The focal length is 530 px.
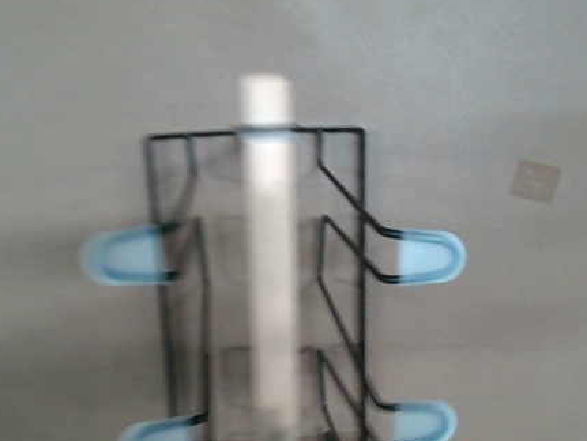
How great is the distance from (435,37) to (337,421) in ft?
0.84

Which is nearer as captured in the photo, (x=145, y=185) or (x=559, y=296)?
(x=145, y=185)

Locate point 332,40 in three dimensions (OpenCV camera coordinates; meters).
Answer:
(0.023, -0.106, 0.322)

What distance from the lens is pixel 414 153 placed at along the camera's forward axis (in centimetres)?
33.5

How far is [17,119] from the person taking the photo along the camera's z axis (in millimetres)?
314

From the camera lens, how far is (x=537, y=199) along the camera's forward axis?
1.135ft

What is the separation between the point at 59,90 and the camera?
12.35 inches

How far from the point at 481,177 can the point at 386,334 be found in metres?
0.12

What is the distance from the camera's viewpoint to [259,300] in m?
0.34

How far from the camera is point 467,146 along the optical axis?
33.7cm

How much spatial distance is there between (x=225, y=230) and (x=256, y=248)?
0.075 ft

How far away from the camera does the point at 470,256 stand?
13.72 inches

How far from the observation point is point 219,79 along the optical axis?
12.60 inches

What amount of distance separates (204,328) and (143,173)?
107 mm

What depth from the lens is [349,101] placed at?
1.075 feet

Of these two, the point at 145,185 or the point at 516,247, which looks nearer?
the point at 145,185

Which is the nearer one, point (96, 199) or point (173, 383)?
point (96, 199)

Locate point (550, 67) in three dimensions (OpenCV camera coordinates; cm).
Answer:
(15.8, -9.3, 33.4)

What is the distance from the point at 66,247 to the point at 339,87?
196mm

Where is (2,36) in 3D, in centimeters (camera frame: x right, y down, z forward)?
(-16.9, -10.7, 30.7)

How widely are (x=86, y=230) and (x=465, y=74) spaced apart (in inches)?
9.95
